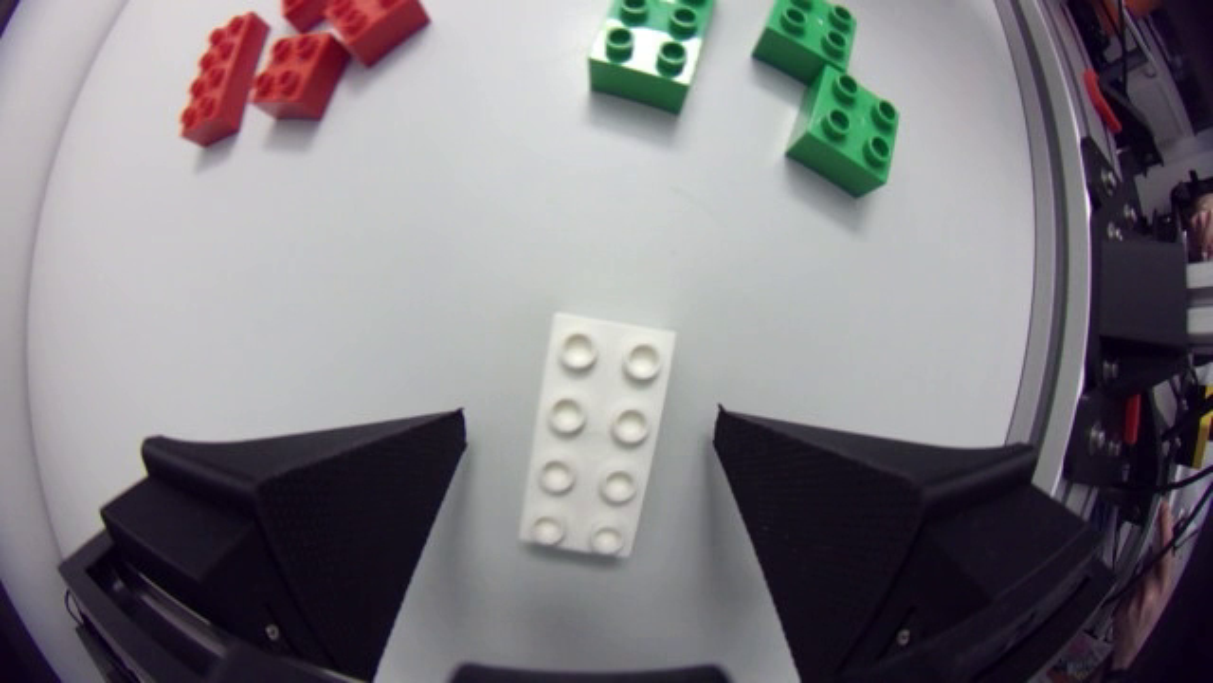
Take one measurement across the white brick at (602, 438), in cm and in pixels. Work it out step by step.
Actual size ≈ 3.1 cm
Edges: (533, 426), (654, 447)
Size in the image = sqrt((654 - 533)^2 + (447 - 426)^2) = 123 px
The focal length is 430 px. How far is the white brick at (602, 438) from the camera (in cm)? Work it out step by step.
Depth = focal length * actual size / size in the image = 430 * 3.1 / 123 = 10.8 cm
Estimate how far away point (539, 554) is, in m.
0.123
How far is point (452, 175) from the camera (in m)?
0.130
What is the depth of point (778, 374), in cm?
12.2
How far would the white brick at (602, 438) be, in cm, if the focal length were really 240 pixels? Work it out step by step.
Depth = focal length * actual size / size in the image = 240 * 3.1 / 123 = 6.0 cm
